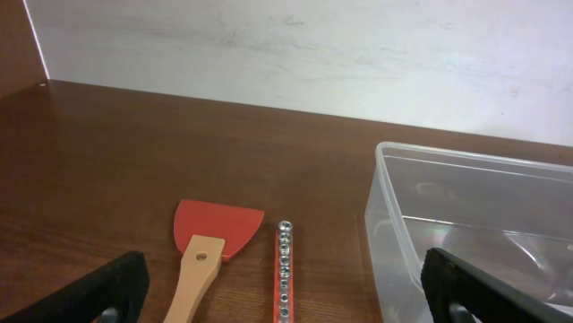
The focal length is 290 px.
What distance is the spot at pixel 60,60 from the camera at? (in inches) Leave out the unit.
23.8
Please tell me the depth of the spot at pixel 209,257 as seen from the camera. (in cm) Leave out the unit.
27.2
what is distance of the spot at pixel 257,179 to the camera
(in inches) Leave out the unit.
16.1
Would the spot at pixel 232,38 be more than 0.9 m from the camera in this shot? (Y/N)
N.
